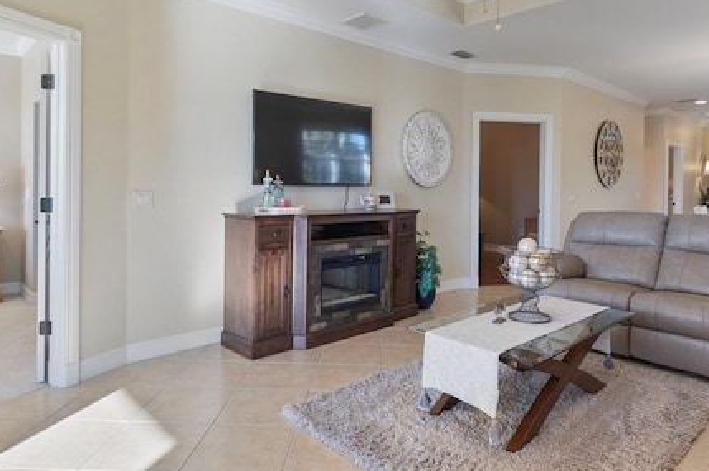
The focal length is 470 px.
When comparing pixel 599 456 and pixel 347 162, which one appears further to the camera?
pixel 347 162

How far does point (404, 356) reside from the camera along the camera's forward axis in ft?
11.4

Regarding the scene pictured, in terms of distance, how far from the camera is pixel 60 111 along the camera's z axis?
2806 mm

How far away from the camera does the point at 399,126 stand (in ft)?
16.1

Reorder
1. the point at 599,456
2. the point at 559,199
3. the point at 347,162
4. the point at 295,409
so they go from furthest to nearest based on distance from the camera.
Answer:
the point at 559,199 → the point at 347,162 → the point at 295,409 → the point at 599,456

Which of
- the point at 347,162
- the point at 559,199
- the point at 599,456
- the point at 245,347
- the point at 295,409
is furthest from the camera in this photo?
the point at 559,199

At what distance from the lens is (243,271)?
3.47 metres

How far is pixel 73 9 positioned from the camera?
2777mm

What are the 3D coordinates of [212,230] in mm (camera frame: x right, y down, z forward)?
(-1092, -49, 3638)

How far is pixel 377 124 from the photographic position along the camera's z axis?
4.73 metres

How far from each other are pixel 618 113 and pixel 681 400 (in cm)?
552

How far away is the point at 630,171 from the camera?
728cm

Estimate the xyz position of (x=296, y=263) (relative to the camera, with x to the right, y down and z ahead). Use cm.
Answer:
(-43, 20, 355)

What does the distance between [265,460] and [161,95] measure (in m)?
2.48

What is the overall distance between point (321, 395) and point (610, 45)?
14.8 ft

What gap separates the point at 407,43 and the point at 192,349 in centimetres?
352

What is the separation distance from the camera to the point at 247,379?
305 centimetres

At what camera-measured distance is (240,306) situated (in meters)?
3.51

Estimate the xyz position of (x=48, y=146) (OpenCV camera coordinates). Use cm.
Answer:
(-189, -56, 290)

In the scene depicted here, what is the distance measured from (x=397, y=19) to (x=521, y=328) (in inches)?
114

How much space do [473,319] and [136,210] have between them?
2.35 meters

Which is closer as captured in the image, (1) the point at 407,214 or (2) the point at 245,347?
(2) the point at 245,347

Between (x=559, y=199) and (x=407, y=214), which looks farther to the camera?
(x=559, y=199)
